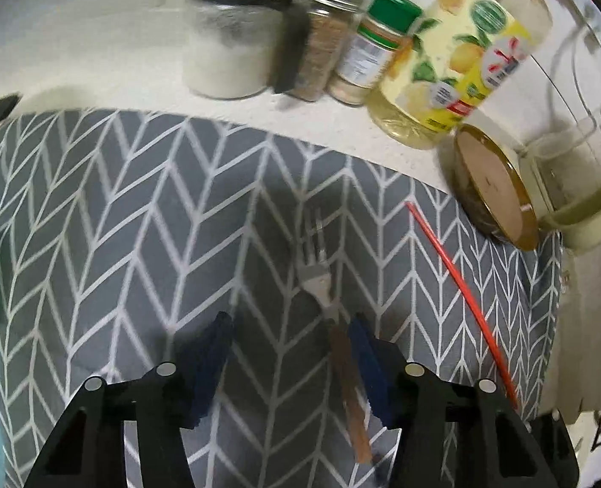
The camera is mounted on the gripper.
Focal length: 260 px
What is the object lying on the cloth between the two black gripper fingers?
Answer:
It is a fork with a brown handle.
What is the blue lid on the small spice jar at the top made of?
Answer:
The lid is green, and looks like plastic.
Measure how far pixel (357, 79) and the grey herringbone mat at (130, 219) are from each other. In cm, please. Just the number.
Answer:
20.6
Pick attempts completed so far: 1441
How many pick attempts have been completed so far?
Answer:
So far, 1441 pick attempts have been completed.
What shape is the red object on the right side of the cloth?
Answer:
It is long, thin and straight, like a stick.
